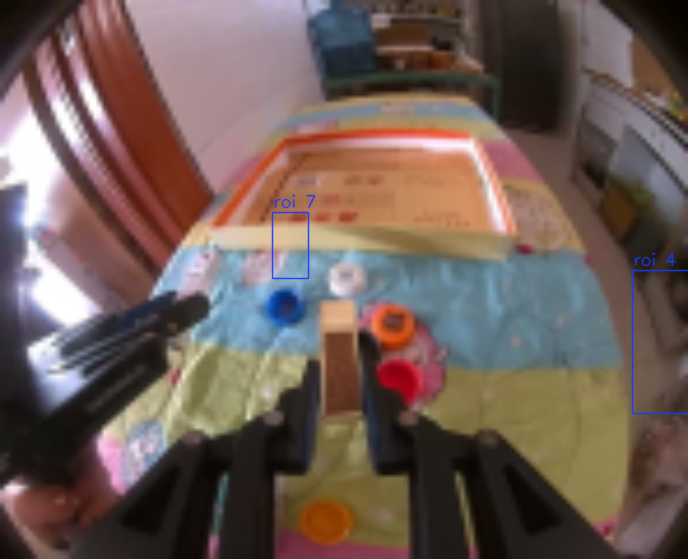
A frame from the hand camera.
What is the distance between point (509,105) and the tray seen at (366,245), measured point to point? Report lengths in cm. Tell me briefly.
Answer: Looks like 229.0 cm.
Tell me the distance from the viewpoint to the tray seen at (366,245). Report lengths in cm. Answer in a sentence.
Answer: The tray seen at (366,245) sits about 22.7 cm away.
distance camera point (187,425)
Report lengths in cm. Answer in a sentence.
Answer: Point (187,425) sits about 17.1 cm away.
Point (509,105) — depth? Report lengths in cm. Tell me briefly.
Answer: 134.1 cm or so.
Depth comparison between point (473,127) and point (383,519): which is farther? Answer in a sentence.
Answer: Point (473,127), it's more distant.
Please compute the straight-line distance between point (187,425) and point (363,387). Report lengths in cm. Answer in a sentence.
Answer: It's about 16.4 cm.
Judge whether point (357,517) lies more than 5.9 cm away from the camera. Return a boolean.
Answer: true
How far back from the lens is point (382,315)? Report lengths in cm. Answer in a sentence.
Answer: The camera is 18.3 cm from point (382,315).
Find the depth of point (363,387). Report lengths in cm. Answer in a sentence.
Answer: Its depth is about 10.5 cm.
